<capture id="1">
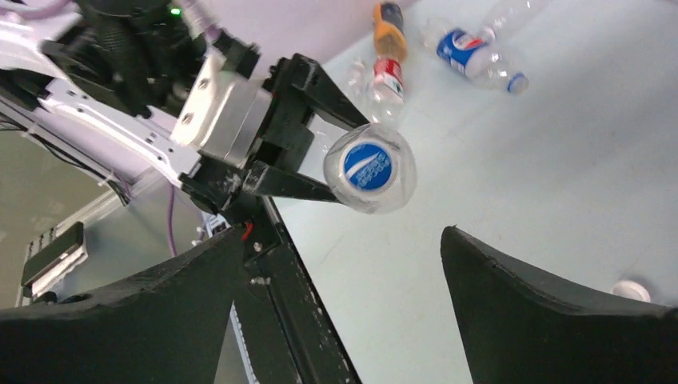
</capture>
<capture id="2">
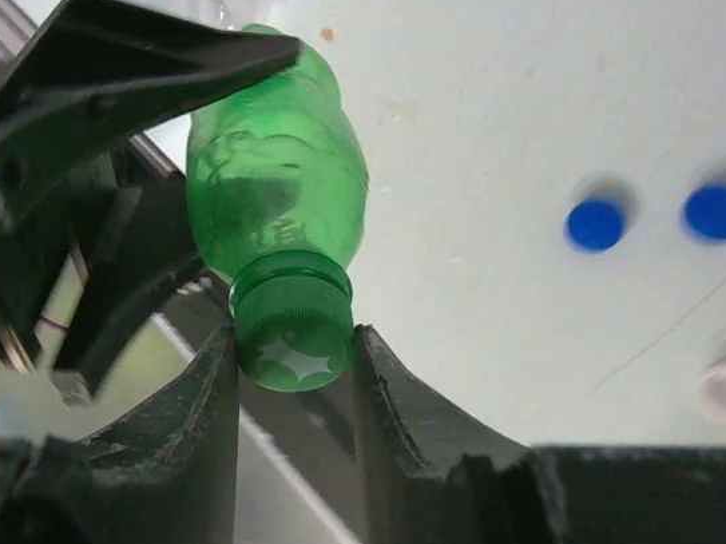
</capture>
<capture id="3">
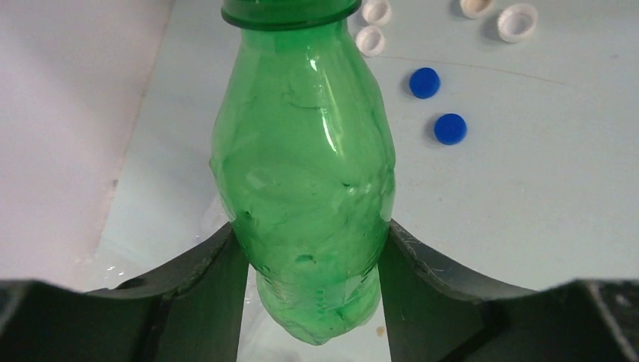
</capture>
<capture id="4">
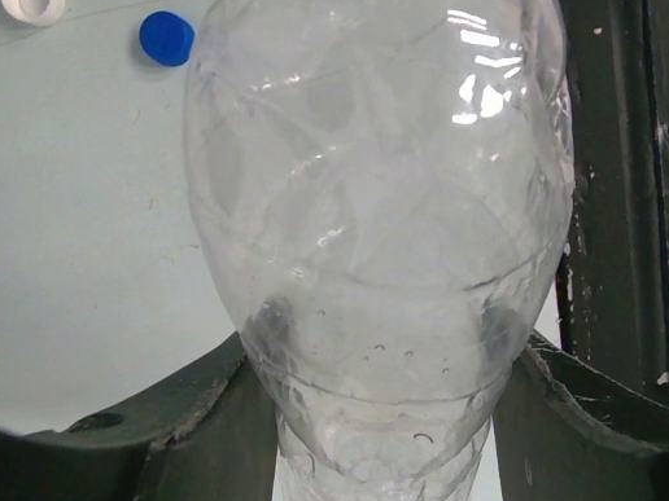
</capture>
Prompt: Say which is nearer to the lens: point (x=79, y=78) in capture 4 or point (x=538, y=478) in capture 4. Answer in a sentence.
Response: For point (x=79, y=78) in capture 4 versus point (x=538, y=478) in capture 4, closer to the camera is point (x=538, y=478) in capture 4.

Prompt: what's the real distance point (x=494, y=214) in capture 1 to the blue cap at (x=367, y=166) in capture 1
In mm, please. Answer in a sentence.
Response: A string stretched from point (x=494, y=214) in capture 1 to the blue cap at (x=367, y=166) in capture 1 would measure 346 millimeters.

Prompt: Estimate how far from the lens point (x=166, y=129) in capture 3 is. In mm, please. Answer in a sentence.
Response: The distance between the lens and point (x=166, y=129) in capture 3 is 547 millimeters.

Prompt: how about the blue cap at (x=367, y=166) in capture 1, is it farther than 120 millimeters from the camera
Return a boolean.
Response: true

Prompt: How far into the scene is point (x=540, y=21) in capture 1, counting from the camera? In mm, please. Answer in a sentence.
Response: The distance between the lens and point (x=540, y=21) in capture 1 is 613 millimeters.

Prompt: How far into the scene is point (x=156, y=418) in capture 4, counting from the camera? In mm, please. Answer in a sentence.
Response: The distance between the lens and point (x=156, y=418) in capture 4 is 76 millimeters.

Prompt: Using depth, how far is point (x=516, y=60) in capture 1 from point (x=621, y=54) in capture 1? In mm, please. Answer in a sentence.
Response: In the real scene, point (x=516, y=60) in capture 1 and point (x=621, y=54) in capture 1 are separated by 145 millimeters, point to point.

